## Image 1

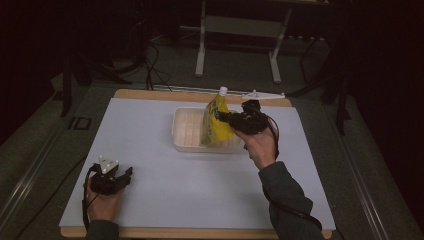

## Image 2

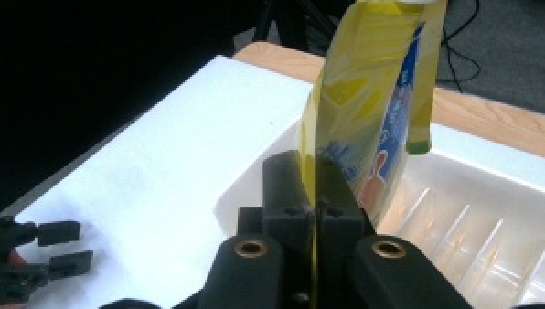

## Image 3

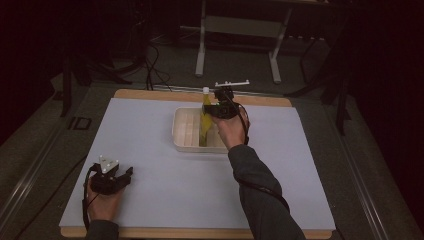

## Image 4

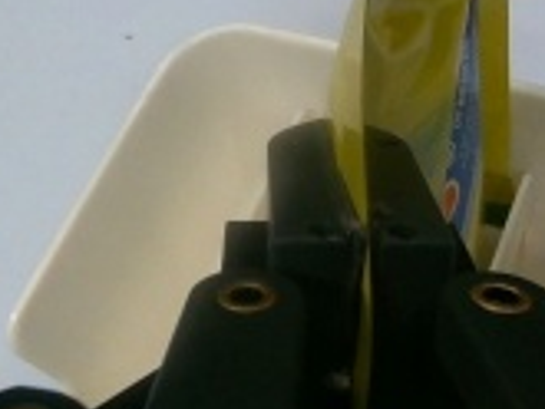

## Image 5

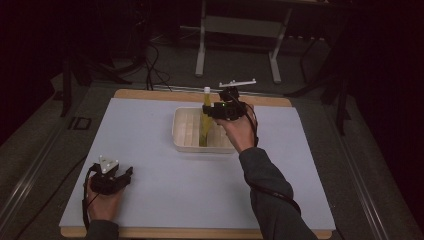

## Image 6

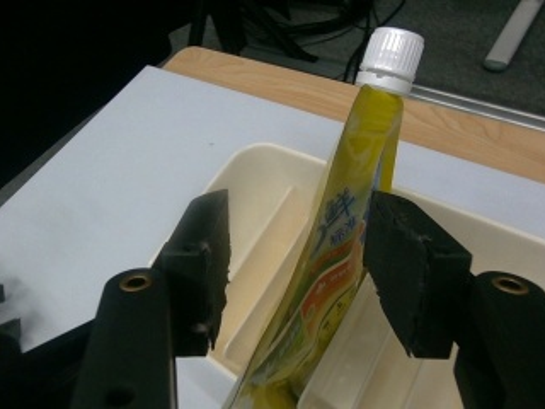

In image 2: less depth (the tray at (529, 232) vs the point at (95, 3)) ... tray at (529, 232)
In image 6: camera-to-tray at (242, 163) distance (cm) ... 27.7
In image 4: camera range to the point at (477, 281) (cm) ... 7.6
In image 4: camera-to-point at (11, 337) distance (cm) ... 21.2
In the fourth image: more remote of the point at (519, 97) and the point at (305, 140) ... point at (519, 97)
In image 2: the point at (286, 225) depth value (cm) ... 8.0
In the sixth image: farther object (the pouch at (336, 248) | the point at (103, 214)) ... point at (103, 214)
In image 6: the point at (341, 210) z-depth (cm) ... 15.3
